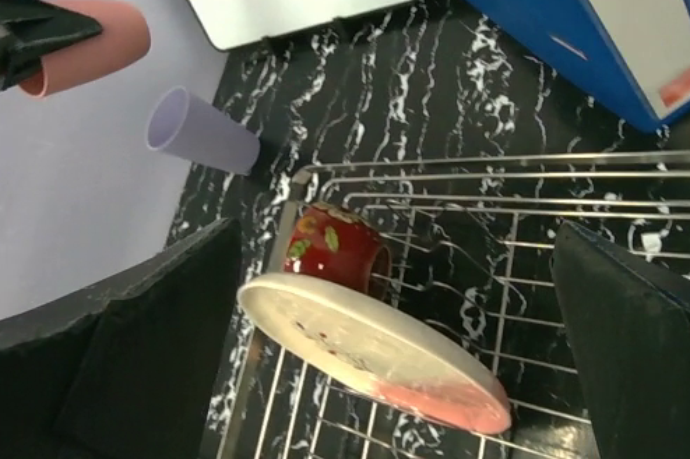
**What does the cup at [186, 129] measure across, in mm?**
75 mm

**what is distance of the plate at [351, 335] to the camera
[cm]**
37.1 cm

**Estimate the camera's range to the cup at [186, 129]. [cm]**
65.5 cm

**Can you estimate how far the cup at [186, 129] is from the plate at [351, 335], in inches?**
15.5 in

